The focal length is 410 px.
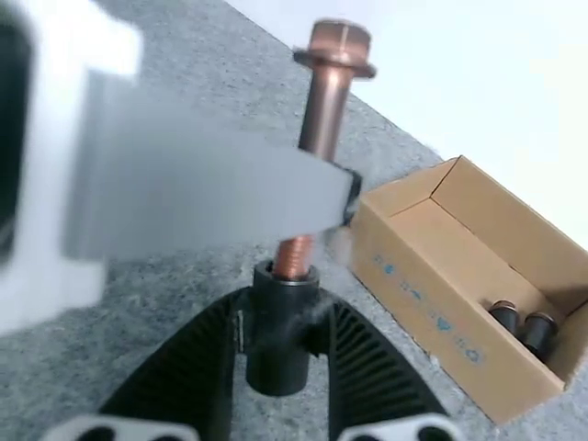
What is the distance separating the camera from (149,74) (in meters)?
0.376

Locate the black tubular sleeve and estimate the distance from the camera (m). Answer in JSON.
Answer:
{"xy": [275, 359], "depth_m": 0.118}

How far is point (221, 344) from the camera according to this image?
0.326ft

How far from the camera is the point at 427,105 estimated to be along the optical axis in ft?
1.510

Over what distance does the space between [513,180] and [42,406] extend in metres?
0.430

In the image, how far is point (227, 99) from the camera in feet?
1.286

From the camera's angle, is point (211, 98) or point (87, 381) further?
point (211, 98)

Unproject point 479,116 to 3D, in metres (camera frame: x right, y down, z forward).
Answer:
(0.180, -0.108, 0.430)

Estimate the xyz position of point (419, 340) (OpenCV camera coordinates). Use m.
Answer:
(0.071, 0.074, 0.256)

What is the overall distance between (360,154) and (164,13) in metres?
0.293

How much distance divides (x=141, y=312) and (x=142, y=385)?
0.450ft

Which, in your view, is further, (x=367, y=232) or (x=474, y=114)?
(x=474, y=114)

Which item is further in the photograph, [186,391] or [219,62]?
[219,62]

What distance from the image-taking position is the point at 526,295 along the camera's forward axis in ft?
1.084

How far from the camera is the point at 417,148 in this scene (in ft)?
1.510

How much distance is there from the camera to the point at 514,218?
340 mm

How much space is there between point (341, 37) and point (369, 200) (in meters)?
0.172

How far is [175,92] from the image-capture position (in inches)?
14.55
